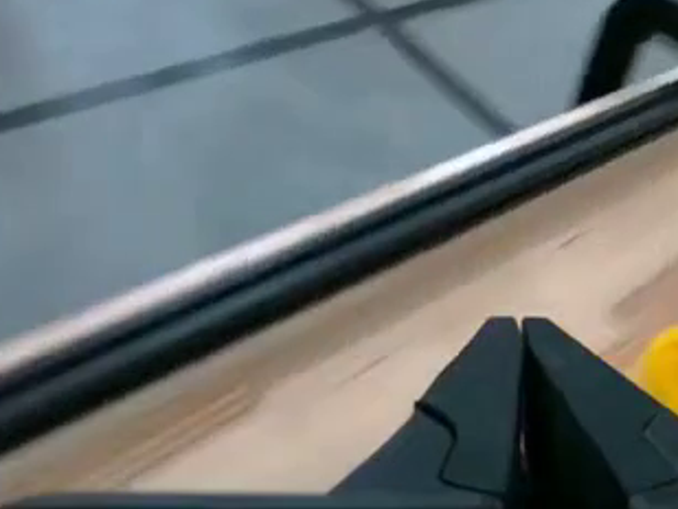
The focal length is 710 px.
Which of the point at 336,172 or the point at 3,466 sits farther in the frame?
the point at 336,172

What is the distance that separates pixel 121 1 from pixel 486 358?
2229mm

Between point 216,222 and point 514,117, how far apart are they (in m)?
0.79

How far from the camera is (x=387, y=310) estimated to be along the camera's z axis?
30.5 cm

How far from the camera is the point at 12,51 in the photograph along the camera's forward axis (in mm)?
1924

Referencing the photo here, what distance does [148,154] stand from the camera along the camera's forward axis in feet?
5.49

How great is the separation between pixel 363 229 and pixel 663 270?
0.14m

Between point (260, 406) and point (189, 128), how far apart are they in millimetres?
1534

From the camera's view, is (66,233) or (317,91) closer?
(66,233)

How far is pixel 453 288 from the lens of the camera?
313mm

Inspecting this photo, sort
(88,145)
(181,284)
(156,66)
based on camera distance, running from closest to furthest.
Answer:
(181,284)
(88,145)
(156,66)

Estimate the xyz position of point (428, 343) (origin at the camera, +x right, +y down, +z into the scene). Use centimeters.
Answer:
(3.8, 3.7, 29.4)

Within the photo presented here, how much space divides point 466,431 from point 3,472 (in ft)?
0.73

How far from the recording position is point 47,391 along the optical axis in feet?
0.87

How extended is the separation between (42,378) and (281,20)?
6.273 ft

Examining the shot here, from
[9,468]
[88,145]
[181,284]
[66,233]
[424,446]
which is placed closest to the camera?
[424,446]

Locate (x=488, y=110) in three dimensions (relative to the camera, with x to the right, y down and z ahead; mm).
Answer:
(387, -372, 1795)

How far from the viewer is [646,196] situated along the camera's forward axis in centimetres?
35.2

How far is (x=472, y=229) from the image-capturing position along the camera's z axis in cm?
33.5

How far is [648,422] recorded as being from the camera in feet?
0.22

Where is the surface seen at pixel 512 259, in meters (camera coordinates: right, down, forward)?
(0.081, 0.003, 0.323)

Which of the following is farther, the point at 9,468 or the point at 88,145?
the point at 88,145

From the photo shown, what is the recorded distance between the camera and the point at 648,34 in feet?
1.37
